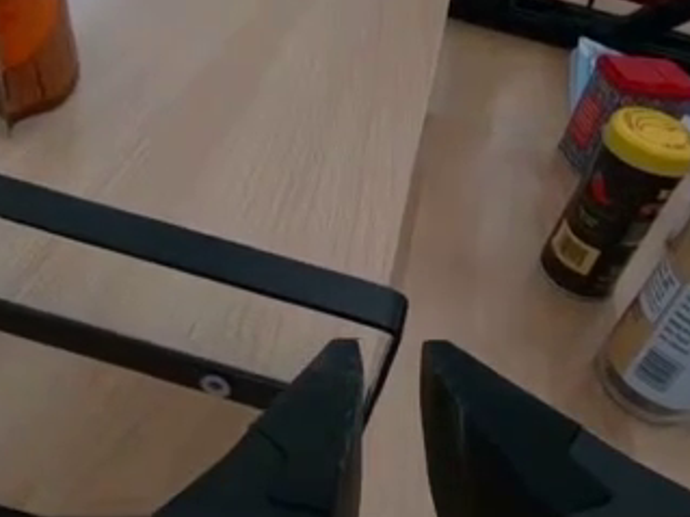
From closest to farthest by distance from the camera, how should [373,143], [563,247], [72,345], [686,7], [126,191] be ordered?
[72,345]
[126,191]
[373,143]
[563,247]
[686,7]

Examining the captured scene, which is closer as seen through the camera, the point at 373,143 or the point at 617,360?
the point at 373,143

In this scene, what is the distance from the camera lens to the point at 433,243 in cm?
43.8

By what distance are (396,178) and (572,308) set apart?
0.229 meters

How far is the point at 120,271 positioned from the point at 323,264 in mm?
54

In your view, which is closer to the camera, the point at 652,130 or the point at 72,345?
the point at 72,345

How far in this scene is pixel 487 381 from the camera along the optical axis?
8.8cm

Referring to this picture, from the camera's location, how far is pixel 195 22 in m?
0.283

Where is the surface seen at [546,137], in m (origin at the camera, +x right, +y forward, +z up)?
(0.160, 0.561, 0.097)

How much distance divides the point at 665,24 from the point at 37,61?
2.053ft

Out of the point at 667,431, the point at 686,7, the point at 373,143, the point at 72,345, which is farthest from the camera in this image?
the point at 686,7

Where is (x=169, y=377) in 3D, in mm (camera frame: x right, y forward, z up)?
(-42, 166, -28)

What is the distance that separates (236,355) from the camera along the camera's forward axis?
166 millimetres

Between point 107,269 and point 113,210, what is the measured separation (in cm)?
3.9

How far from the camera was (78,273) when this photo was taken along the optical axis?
17.5 centimetres

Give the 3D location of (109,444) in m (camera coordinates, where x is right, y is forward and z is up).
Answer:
(-0.102, 0.300, -0.080)

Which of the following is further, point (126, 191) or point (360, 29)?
point (360, 29)

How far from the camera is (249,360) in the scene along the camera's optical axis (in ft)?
0.545

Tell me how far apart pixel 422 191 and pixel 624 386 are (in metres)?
0.182

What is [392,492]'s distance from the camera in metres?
0.310

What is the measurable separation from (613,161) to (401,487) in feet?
0.669

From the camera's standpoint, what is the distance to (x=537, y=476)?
0.213 ft

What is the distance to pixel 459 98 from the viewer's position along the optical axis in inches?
22.78
